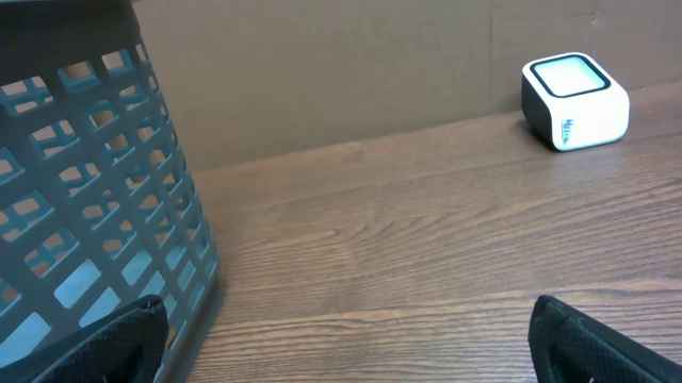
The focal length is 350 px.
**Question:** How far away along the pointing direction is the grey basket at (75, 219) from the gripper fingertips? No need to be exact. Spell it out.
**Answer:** Four inches.

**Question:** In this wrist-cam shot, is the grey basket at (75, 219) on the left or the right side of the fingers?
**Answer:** Left.

